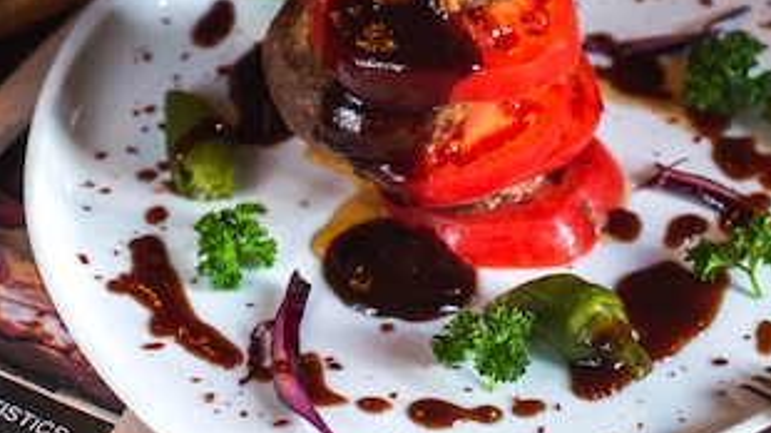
Straight-line distance, the green chili pepper near [580, 322] to the stacked grilled meat near [448, 65]: 7.6 cm.
As the crow flies, the red onion slice near [742, 215] to the tomato slice near [446, 41] is 11.2 cm.
A string stretched from the spot at [108, 153] to the spot at [230, 207] would measure 4.2 cm.
The depth of the tomato slice near [446, 41] is 78.1 cm.
The range from the camera to the red onion slice near [742, 215] is 83.5 cm.
The camera sees the green chili pepper near [580, 322] at a depth of 77.9 cm.
Measured in 3D, the distance from the spot at [210, 177] to the spot at [217, 396] is 8.5 cm.
